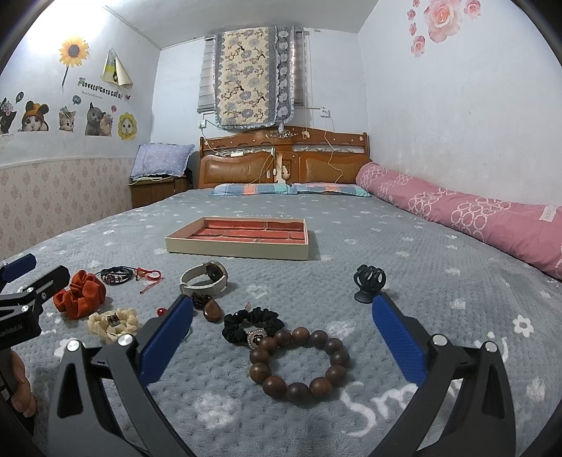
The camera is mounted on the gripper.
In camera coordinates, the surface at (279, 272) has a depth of 0.386 m.
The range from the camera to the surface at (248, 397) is 0.139 m.
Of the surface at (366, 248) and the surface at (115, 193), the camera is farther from the surface at (115, 193).
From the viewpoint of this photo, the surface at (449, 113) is 0.795 m away.
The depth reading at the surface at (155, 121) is 2.069 m.
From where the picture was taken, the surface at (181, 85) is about 1.957 m away.
